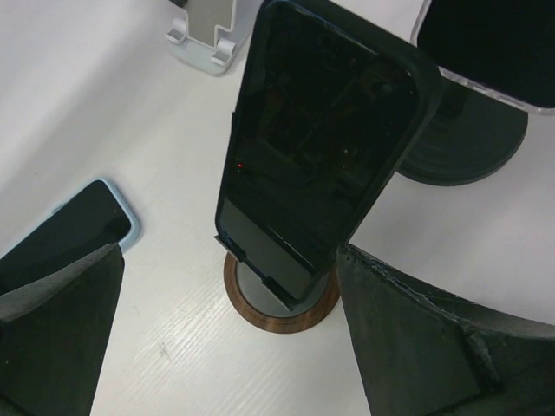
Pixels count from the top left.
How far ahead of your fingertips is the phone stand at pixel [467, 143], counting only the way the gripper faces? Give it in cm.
Depth-wise, along the approach, the phone stand at pixel [467, 143] lies in front of the fingers by 13.1cm.
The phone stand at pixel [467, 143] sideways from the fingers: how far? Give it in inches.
The left-right offset of the phone stand at pixel [467, 143] with respect to the end effector is 6.9in right.
